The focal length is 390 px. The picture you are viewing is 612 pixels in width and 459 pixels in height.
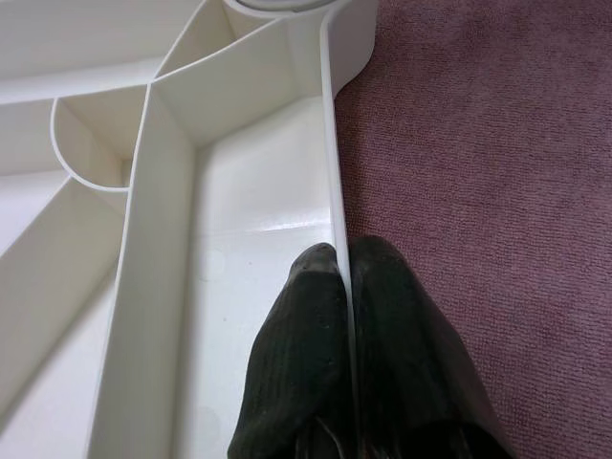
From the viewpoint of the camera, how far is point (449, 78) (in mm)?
183

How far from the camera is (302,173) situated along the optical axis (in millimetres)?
157

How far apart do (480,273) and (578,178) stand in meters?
0.057

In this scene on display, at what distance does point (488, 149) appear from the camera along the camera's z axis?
6.44 inches

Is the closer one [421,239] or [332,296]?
[332,296]

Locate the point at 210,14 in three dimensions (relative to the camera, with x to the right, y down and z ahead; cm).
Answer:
(-4.2, -9.2, 16.3)

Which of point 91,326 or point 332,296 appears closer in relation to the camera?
point 332,296

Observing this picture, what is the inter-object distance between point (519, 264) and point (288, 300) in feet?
0.349

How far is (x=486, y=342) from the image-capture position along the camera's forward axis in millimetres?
131

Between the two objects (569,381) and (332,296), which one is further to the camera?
(569,381)

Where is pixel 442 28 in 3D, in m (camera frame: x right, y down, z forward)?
(0.068, -0.105, 0.198)

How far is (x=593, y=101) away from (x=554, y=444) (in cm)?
13.7

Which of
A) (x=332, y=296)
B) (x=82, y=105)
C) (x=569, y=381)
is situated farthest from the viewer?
(x=82, y=105)

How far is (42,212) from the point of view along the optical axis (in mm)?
145

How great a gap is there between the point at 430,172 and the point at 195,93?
0.102 m

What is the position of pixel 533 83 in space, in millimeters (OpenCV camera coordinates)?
(101, -67, 174)

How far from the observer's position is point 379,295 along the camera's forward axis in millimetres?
67

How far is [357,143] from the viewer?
177 millimetres

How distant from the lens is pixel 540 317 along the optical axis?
5.18 inches

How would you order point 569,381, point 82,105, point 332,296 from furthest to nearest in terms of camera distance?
point 82,105 → point 569,381 → point 332,296

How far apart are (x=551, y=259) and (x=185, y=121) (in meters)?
0.153

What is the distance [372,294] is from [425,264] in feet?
0.278

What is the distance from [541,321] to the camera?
0.430 feet
